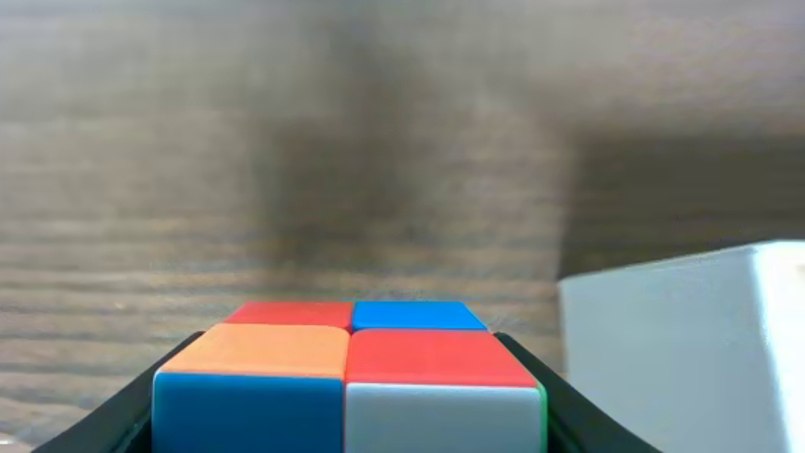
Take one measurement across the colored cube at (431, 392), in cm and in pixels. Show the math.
True span ≈ 2.5 cm
Edges: (346, 392), (542, 392)
Span in the image = 542 − 346 = 196 px
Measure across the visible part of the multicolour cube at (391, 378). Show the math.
True span ≈ 5.0 cm
Edges: (155, 378), (535, 378)
Span in the image = 535 − 155 = 380 px
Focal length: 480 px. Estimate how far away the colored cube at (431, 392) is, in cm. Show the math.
Distance from the camera = focal length × true span ÷ span in the image = 480 × 2.5 ÷ 196 = 6.1 cm
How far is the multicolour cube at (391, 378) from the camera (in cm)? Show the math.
Distance from the camera = focal length × true span ÷ span in the image = 480 × 5.0 ÷ 380 = 6.3 cm
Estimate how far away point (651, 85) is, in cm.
21.2
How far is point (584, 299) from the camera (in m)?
0.178
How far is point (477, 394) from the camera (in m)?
0.060
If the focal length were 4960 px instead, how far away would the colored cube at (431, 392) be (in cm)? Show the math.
Distance from the camera = focal length × true span ÷ span in the image = 4960 × 2.5 ÷ 196 = 63.3 cm
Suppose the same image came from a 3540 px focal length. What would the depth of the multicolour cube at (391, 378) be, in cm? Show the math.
Distance from the camera = focal length × true span ÷ span in the image = 3540 × 5.0 ÷ 380 = 46.6 cm
